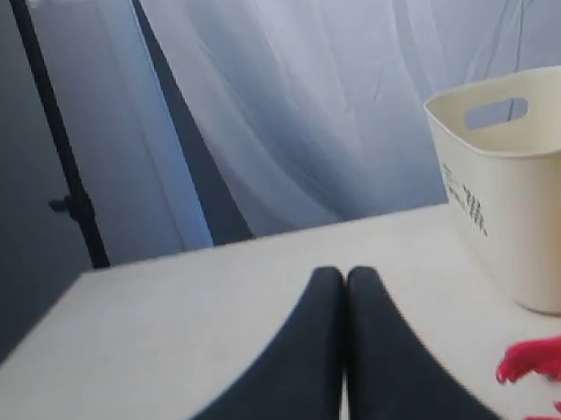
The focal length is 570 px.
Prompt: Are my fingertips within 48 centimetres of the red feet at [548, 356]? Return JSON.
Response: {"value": true}

